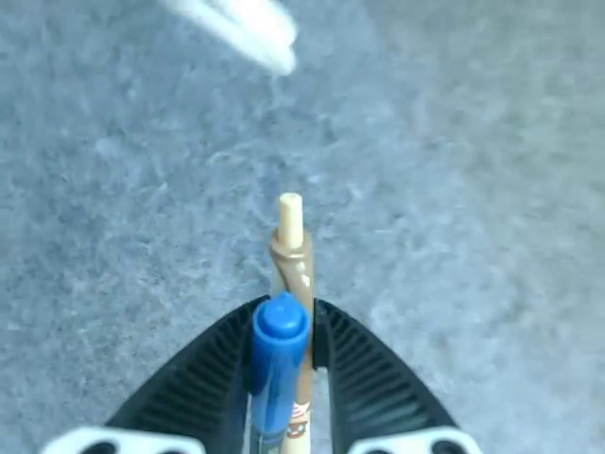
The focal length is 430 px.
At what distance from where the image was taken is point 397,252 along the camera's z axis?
19.9 centimetres

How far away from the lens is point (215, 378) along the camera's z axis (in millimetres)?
93

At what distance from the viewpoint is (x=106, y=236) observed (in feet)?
0.596

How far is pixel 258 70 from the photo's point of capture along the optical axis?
18.3 cm

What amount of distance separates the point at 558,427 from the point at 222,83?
234 millimetres

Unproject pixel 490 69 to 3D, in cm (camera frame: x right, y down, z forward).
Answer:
(8.0, -7.2, 19.6)

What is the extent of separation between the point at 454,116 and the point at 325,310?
0.394 feet

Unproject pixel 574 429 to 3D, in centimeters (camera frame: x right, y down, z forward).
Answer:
(13.4, 10.5, 22.0)

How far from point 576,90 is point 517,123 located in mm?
33

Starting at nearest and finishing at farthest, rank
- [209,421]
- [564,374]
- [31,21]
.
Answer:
1. [209,421]
2. [31,21]
3. [564,374]

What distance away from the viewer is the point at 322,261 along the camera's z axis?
0.637ft

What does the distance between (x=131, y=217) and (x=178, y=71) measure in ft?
0.211

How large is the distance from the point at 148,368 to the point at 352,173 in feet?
0.412

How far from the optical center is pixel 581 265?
21.1 centimetres

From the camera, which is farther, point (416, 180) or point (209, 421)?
point (416, 180)

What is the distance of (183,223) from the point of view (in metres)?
0.185

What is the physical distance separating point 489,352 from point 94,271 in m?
0.186

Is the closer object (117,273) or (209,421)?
(209,421)

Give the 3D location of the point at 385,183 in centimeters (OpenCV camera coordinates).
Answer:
(3.2, -2.0, 19.5)

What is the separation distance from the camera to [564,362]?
21.5cm

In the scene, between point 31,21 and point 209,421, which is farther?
point 31,21

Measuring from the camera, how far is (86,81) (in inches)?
6.89

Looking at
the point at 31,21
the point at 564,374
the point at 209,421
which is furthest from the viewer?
the point at 564,374
